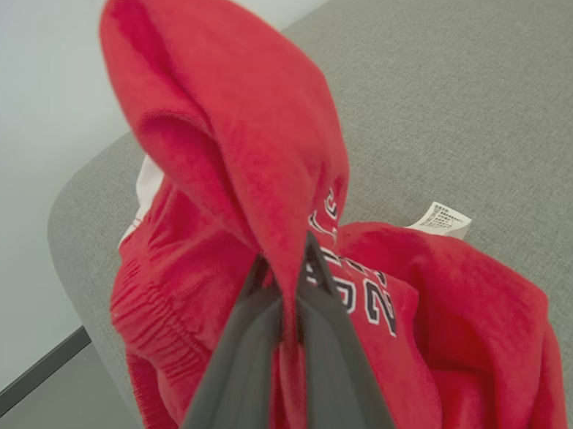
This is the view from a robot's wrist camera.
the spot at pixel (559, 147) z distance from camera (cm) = 29.4
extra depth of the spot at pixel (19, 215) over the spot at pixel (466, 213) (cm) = 21.2
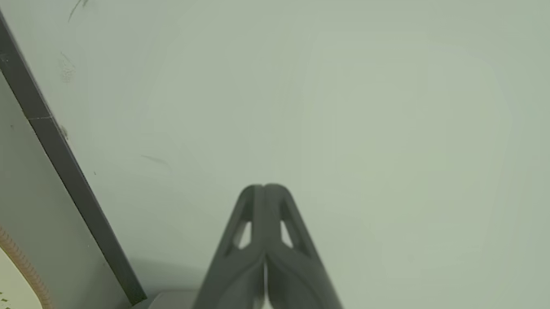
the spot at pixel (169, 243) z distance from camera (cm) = 78.9
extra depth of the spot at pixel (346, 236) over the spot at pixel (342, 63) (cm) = 19.3
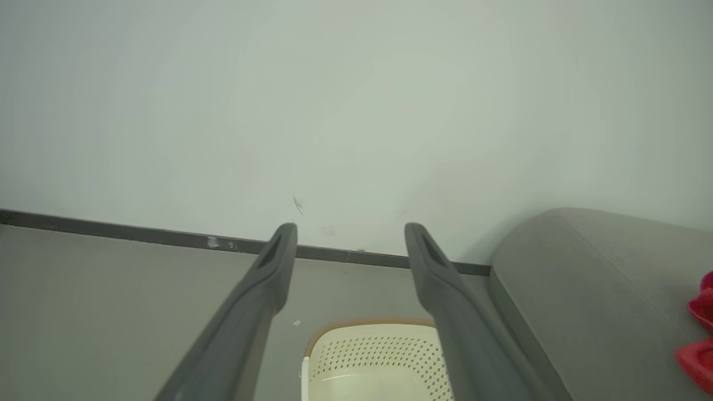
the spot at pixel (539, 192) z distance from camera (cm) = 66.2
